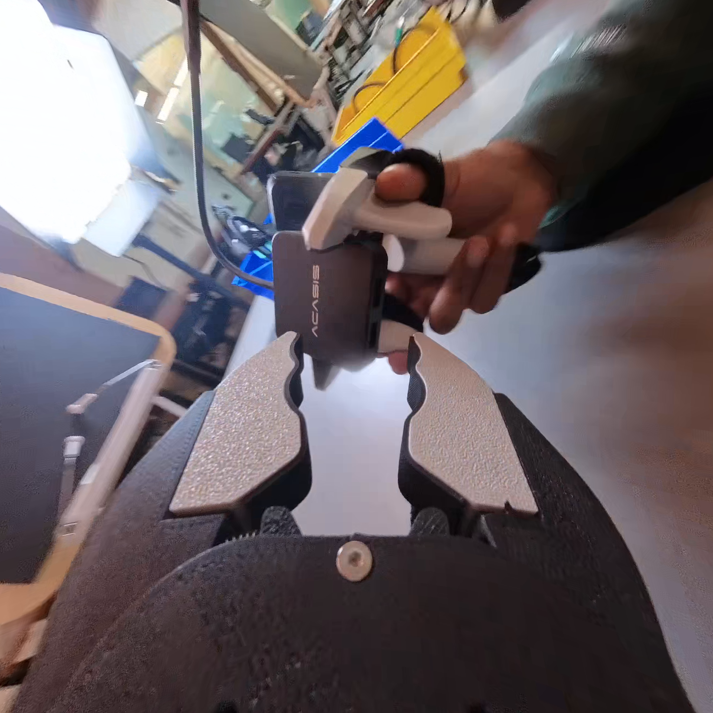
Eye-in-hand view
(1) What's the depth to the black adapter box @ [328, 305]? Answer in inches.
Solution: 6 in
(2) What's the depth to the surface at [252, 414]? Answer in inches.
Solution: 3 in
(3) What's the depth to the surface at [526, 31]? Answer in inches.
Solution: 21 in
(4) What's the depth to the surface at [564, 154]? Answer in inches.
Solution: 7 in
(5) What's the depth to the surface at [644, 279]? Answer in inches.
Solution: 8 in
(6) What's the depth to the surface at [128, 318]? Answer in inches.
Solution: 17 in
